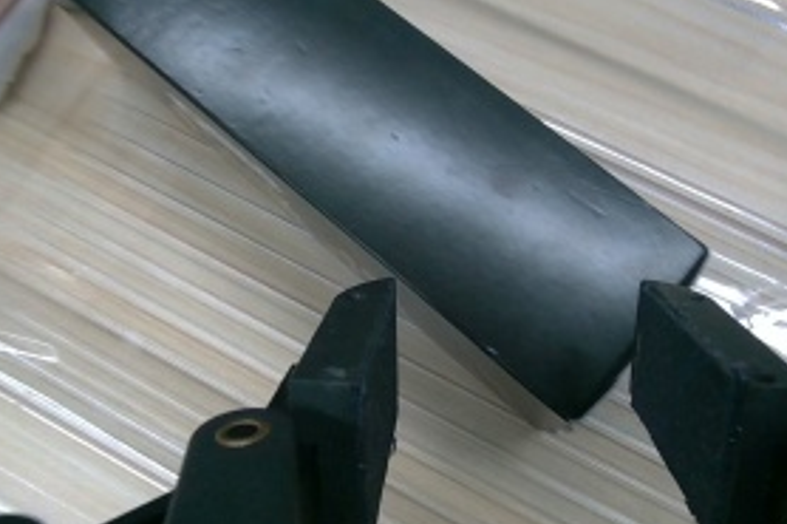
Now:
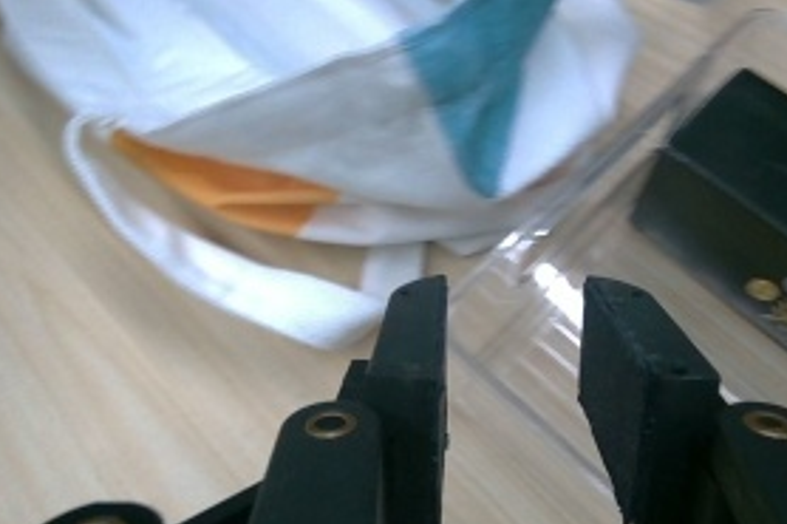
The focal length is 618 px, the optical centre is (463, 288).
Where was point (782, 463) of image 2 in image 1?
on the gripper
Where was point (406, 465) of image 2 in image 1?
on the gripper
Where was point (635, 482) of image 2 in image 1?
on the gripper
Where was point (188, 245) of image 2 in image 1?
out of view
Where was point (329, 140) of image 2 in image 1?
out of view
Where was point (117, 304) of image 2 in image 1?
out of view
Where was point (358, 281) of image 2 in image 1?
out of view
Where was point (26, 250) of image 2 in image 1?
out of view
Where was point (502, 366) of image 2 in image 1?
out of view
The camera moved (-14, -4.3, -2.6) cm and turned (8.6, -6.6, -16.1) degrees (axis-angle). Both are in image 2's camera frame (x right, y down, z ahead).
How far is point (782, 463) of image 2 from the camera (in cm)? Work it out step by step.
Same point in image 1: it moves with the camera, so can't triangulate
Depth by eye ≈ 6.3 cm
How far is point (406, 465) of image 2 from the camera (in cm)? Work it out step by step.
Same point in image 1: it moves with the camera, so can't triangulate
Depth by eye ≈ 7.6 cm
